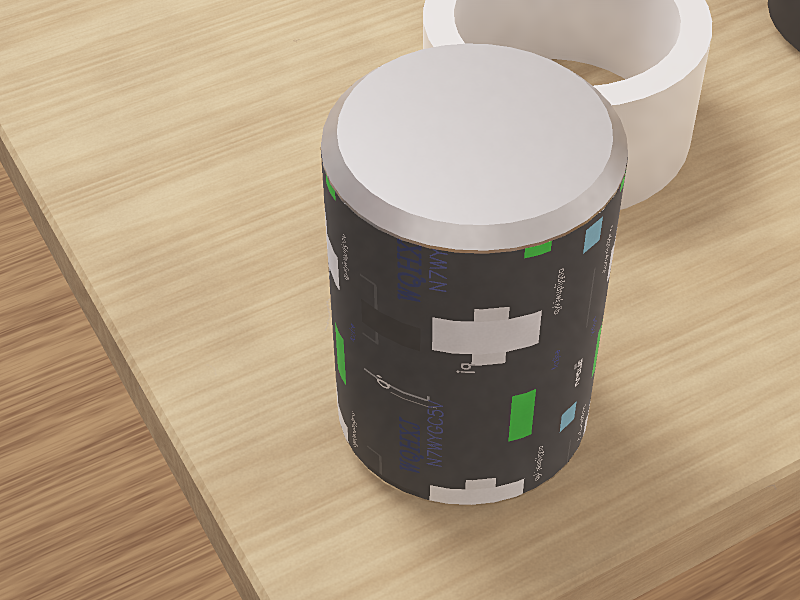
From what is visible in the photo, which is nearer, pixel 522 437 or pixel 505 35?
pixel 522 437

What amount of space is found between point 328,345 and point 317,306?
0.055ft

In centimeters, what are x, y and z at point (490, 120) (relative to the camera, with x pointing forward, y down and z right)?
(33.1, -4.3, 2.2)

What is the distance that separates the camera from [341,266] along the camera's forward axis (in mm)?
339

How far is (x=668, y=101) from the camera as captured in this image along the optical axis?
1.450ft

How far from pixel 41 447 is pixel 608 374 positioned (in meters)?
1.242

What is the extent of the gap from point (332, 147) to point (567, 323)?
7.2 centimetres

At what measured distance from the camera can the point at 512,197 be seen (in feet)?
1.028

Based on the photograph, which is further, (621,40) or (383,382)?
(621,40)

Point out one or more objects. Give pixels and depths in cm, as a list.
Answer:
- can (469, 266): 31.2 cm

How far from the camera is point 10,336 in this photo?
1.673 meters

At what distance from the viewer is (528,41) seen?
1.694ft

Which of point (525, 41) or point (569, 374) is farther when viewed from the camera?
point (525, 41)

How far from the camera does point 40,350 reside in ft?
5.438

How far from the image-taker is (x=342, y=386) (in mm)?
380

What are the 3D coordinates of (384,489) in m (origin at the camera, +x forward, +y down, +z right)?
(0.392, 0.054, -0.004)

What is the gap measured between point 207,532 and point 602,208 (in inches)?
6.57

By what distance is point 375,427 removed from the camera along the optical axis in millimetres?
372
